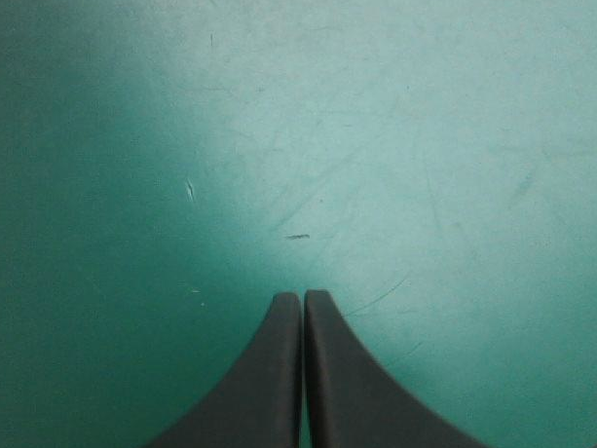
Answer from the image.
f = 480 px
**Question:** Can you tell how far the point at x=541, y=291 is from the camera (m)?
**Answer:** 0.199 metres

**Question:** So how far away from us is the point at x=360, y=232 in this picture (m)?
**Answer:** 0.202 metres

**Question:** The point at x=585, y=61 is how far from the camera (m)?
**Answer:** 0.211 metres

